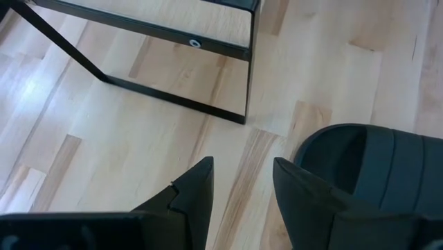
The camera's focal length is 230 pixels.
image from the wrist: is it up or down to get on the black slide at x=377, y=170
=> down
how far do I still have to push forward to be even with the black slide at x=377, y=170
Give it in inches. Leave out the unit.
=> 3.1
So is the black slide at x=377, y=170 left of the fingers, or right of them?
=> right
